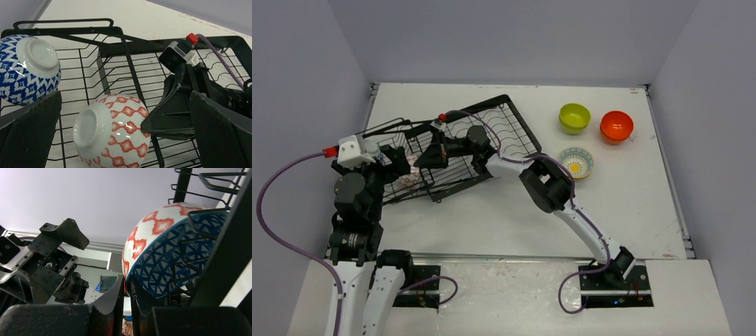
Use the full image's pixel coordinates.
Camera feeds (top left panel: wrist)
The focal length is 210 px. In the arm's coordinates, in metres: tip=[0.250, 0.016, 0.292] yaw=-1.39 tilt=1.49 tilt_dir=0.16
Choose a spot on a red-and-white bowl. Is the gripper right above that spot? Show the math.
Red-and-white bowl: pixel (113, 135)
Where the gripper would land: (102, 153)
Offset right in the image ≈ 0.010 m
Offset up in the image ≈ 0.016 m
Image right, in the arm's axes = (cos(yaw), sin(yaw)) = (cos(-1.39), sin(-1.39)) = (0.180, -0.984)
Image up, in the arm's axes = (-sin(yaw), cos(yaw)) = (0.984, 0.180)
Move = offset right × image right + offset up × image up = 0.010 × (0.180, -0.984) + 0.016 × (0.984, 0.180) = (0.018, -0.007) m
Goal = tip + move = (0.250, 0.016) + (0.018, -0.007) = (0.268, 0.009) m
Distance to move = √(0.018² + (-0.007)²) = 0.019 m
Lined up (within 0.02 m)? 0.019 < 0.02, so yes
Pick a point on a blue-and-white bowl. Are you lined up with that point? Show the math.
Blue-and-white bowl: pixel (20, 69)
Where the gripper would land: (102, 153)
Offset right in the image ≈ -0.116 m
Offset up in the image ≈ 0.096 m
Image right, in the arm's axes = (cos(yaw), sin(yaw)) = (cos(-1.39), sin(-1.39)) = (0.180, -0.984)
Image up, in the arm's axes = (-sin(yaw), cos(yaw)) = (0.984, 0.180)
Move = offset right × image right + offset up × image up = -0.116 × (0.180, -0.984) + 0.096 × (0.984, 0.180) = (0.074, 0.131) m
Goal = tip + move = (0.250, 0.016) + (0.074, 0.131) = (0.324, 0.147) m
Distance to move = √(0.074² + 0.131²) = 0.150 m
Lined up (within 0.02 m)? 0.150 ≥ 0.02, so no
